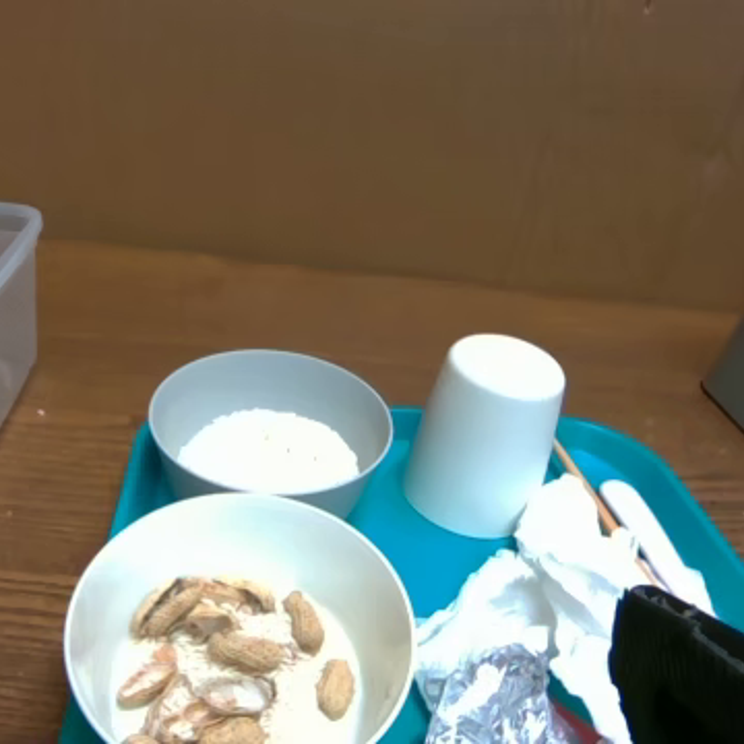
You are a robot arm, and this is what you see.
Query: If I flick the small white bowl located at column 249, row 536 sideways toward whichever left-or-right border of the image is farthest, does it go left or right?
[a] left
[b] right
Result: [b] right
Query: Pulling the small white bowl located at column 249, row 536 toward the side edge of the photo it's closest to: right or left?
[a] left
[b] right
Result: [a] left
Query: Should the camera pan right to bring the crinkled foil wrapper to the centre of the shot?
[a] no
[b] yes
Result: [b] yes
